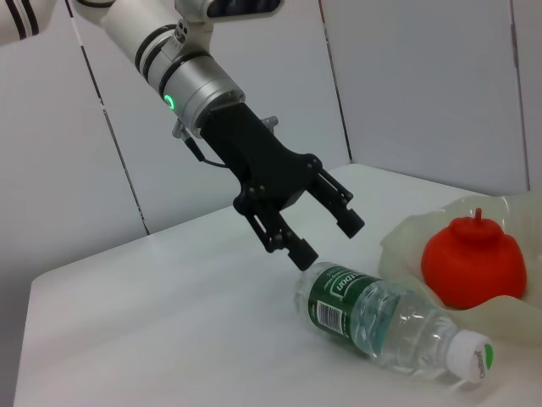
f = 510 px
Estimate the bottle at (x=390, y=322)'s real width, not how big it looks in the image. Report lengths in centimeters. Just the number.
6.2
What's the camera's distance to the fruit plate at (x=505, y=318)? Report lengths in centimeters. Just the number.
37.4
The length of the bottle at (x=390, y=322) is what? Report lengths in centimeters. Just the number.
17.6
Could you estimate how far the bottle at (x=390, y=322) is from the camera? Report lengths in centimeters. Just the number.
37.8
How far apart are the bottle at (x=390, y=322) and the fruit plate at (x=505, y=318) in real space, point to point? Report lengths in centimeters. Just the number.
8.1
